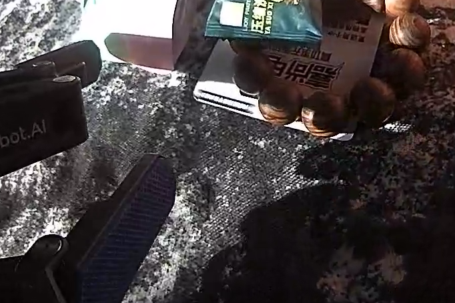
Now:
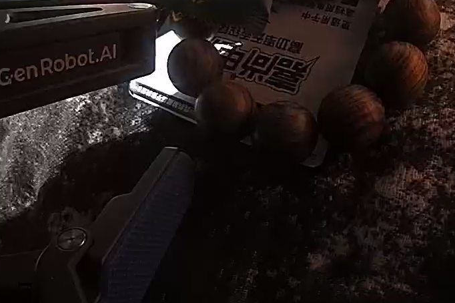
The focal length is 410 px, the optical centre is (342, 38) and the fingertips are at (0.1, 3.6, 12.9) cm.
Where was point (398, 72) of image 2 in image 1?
[403, 70]
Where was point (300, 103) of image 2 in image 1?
[334, 93]
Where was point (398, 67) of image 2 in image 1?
[403, 66]
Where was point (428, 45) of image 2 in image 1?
[423, 49]
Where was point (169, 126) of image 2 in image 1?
[232, 120]
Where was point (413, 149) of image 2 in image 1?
[418, 121]
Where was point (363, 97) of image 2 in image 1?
[379, 86]
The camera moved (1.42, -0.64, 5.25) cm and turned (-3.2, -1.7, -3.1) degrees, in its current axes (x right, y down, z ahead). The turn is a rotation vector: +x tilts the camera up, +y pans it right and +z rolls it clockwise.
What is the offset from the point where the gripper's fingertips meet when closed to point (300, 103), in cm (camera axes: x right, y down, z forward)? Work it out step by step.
Match in image 1: (334, 93)
Lens distortion: small
With the camera's turn undone = (334, 93) rotated by (3.2, 1.7, 3.1) degrees = (344, 70)
Shift in x = 344 − 300 = 44 px
Pixels from centre = 344 − 342 = 2 px
Depth = (focal length × move right − pixels from centre × move ahead) / shift = (410 × 1.42 − 2 × 5.25) / 44 = (582.2 − 10.5) / 44 = 571.7 / 44 = 13.0 cm
Right of the camera = (x − centre x) × depth / focal length = (300 − 342) × 13.0 / 410 = -1.3 cm
Down from the camera = (y − centre y) × depth / focal length = (103 − 38) × 13.0 / 410 = 2.1 cm
Offset = (right, down, depth) − fingertips = (-1.3, 2.1, 13.0) − (0.1, 3.6, 12.9) = (-1.4, -1.5, 0.1) cm
Would the fingertips close on that exact spot? maybe
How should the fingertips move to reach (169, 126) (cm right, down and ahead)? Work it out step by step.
Match in image 1: (232, 120)
Lens distortion: too large to triangulate
Estimated depth ≈ 13.1 cm
Right of the camera ≈ -6.0 cm
Down from the camera ≈ 3.0 cm
Offset = (right, down, depth) − fingertips = (-6.0, 3.0, 13.1) − (0.1, 3.6, 12.9) = (-6.1, -0.6, 0.2) cm
Would the fingertips close on that exact spot? no
